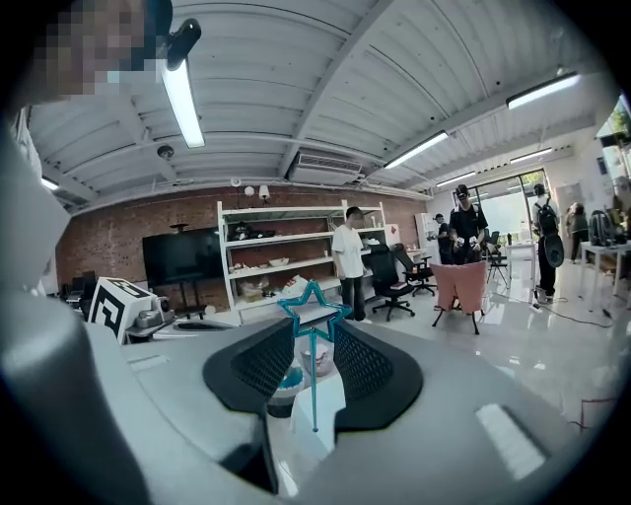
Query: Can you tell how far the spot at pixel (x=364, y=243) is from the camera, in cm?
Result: About 299 cm from the camera.
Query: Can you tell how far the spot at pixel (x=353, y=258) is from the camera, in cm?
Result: About 185 cm from the camera.
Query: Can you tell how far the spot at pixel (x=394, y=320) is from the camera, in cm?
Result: About 191 cm from the camera.
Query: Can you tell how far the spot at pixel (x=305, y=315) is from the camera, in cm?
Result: About 218 cm from the camera.
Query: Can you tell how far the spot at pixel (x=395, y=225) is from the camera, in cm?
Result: About 318 cm from the camera.
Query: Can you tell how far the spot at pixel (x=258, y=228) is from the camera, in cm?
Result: About 251 cm from the camera.
